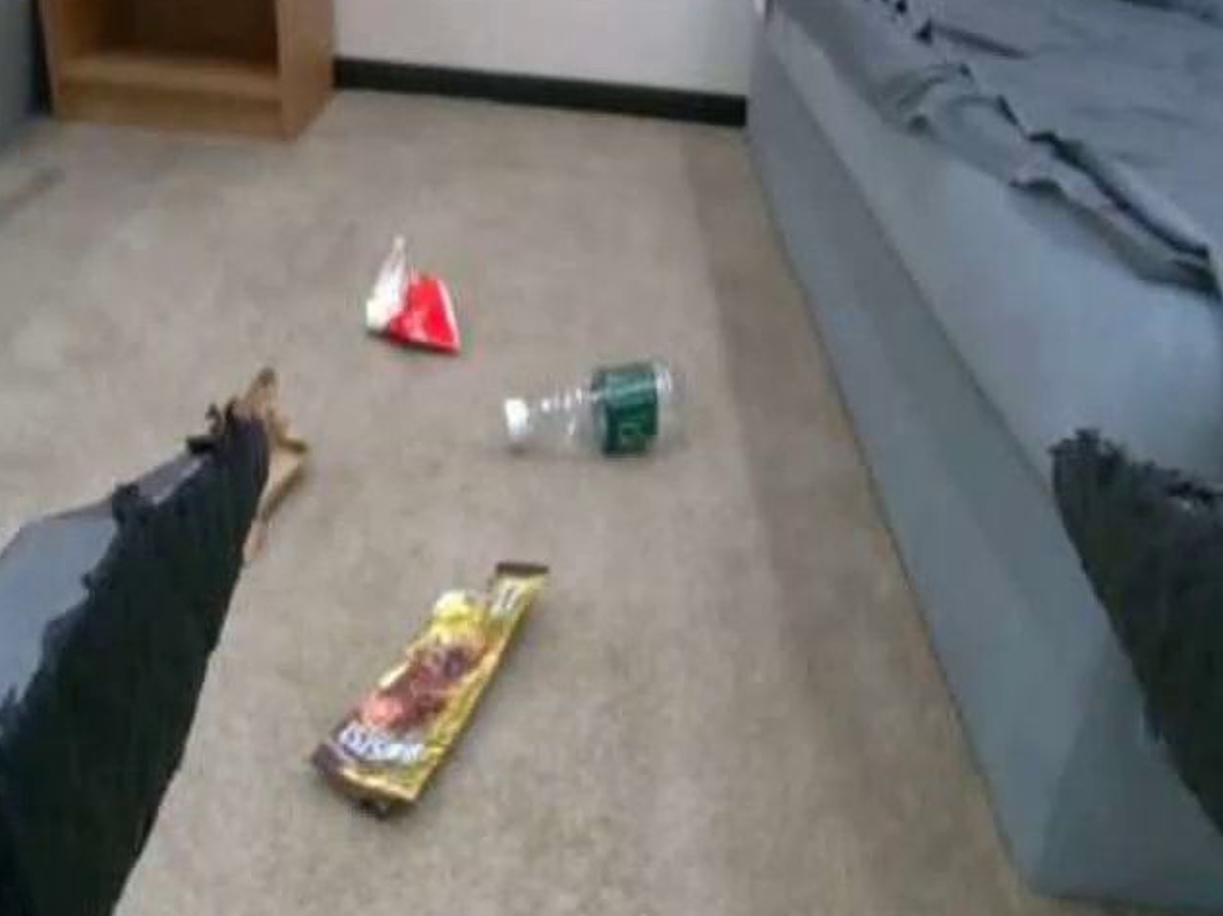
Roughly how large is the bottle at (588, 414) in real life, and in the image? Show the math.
Real size ~ 16.3 cm
Opposite edges: (508, 426), (674, 402)
Apparent size = sqrt((674 - 508)**2 + (426 - 402)**2) = 168 px
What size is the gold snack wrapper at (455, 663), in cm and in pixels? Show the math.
Real size ~ 20.4 cm
Opposite edges: (350, 793), (536, 565)
Apparent size = sqrt((536 - 350)**2 + (793 - 565)**2) = 294 px
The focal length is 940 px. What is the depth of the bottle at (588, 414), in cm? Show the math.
Depth = focal length * real size / apparent size = 940 * 16.3 / 168 = 91.2 cm
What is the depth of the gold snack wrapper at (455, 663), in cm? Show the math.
Depth = focal length * real size / apparent size = 940 * 20.4 / 294 = 65.2 cm
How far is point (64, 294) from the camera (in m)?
1.095
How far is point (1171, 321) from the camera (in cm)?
45.3
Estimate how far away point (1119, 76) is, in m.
0.772
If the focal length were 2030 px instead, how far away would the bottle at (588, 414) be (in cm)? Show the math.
Depth = focal length * real size / apparent size = 2030 * 16.3 / 168 = 197.0 cm
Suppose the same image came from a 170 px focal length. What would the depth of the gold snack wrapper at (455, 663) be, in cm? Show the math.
Depth = focal length * real size / apparent size = 170 * 20.4 / 294 = 11.8 cm
